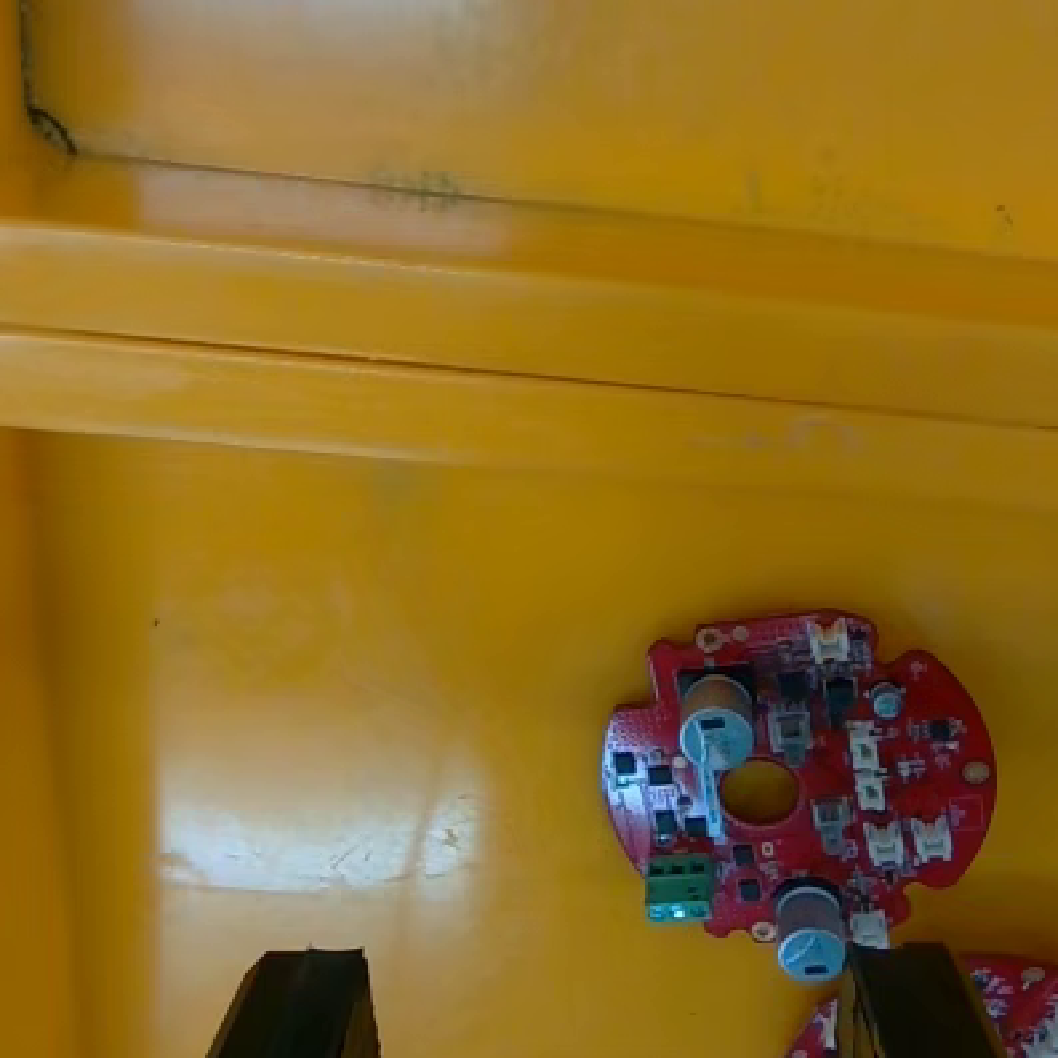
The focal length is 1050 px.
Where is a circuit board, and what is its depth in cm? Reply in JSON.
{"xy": [880, 782], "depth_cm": 24.2}
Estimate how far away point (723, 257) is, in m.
0.20
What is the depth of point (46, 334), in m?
0.15
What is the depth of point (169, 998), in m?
0.27
